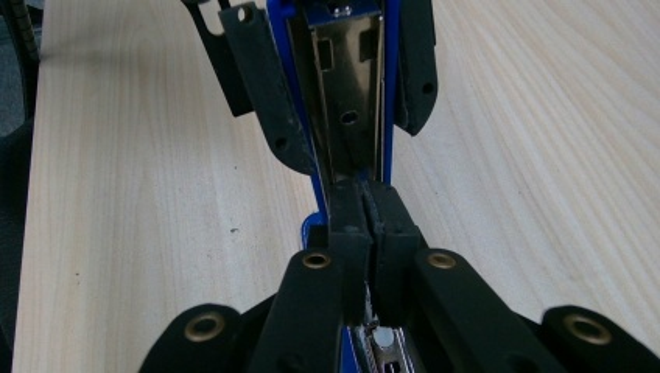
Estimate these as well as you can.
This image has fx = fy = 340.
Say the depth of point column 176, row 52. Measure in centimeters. 22.6 cm.
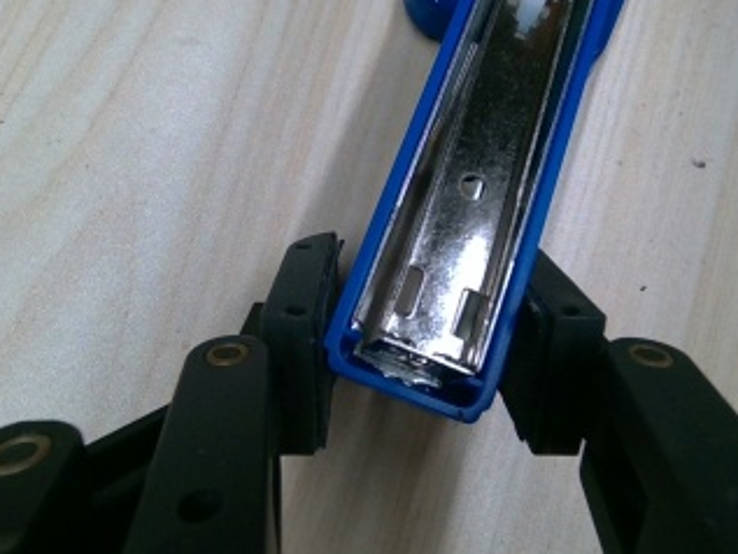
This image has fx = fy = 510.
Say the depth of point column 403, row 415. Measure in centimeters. 10.9 cm.
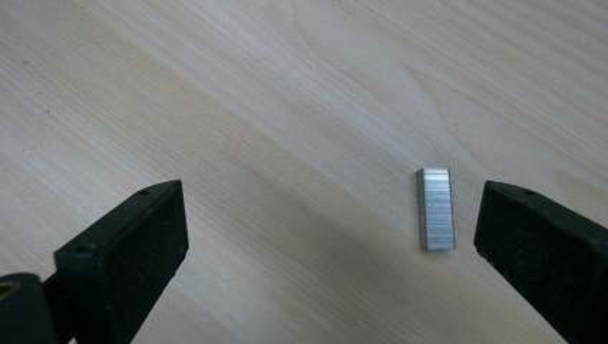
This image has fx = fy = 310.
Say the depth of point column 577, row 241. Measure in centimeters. 6.2 cm.
